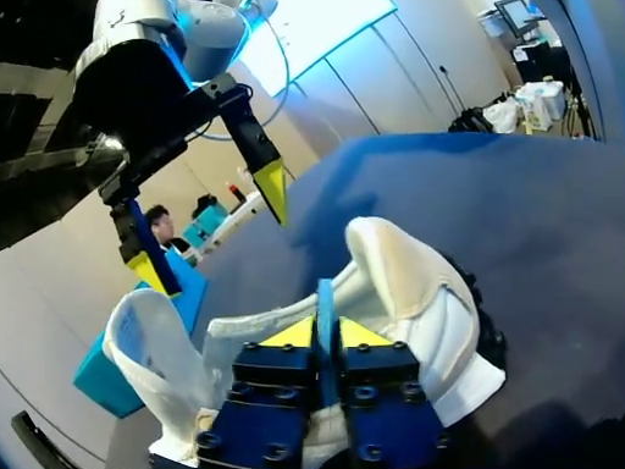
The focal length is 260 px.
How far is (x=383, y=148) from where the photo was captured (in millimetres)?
575

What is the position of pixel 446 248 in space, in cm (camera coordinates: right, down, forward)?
(12.7, 1.5, 22.3)

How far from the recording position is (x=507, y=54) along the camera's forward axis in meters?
1.51

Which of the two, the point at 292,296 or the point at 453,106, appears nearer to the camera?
the point at 292,296

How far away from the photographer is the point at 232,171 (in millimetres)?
2160

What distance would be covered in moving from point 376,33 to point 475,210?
153.0cm

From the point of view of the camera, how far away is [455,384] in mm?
100

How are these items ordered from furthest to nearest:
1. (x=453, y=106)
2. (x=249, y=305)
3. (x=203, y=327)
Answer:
1. (x=453, y=106)
2. (x=203, y=327)
3. (x=249, y=305)

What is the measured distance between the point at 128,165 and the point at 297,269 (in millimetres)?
287

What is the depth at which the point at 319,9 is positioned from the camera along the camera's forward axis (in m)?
1.11

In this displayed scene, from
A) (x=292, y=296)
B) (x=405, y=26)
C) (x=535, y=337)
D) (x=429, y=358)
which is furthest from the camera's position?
(x=405, y=26)

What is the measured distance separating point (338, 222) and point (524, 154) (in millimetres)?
303

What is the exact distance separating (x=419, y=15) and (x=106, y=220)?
3.54m

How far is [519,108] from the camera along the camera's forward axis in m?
1.44

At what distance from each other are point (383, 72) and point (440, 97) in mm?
585

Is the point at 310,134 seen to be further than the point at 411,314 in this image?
Yes

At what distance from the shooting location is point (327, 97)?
186.1 centimetres

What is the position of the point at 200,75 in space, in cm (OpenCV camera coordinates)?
(-15.2, -20.8, 27.2)

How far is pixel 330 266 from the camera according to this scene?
13.34 inches

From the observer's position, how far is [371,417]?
0.170 ft

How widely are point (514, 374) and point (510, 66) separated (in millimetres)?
2940

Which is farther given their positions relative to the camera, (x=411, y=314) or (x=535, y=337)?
(x=535, y=337)

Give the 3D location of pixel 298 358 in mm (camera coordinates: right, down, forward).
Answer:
(-5, 38, 73)
